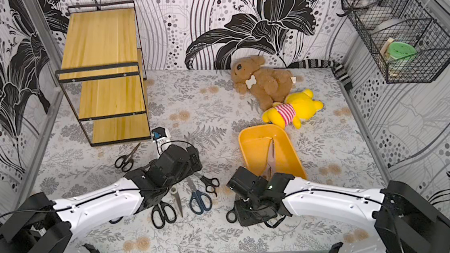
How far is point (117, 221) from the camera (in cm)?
85.1
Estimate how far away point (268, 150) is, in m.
0.985
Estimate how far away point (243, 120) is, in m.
1.081
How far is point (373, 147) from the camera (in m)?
1.052
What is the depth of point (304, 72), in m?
1.238
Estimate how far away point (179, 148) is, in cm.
70.7
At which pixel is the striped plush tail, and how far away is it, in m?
(304, 63), 1.238 m
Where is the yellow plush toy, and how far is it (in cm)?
(295, 108), 103.0 cm
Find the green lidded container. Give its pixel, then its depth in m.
(397, 53), 0.798 m
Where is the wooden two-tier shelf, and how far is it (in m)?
(105, 85), 0.957 m
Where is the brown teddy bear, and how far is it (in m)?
(269, 87), 1.034 m
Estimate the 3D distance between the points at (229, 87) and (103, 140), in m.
0.519
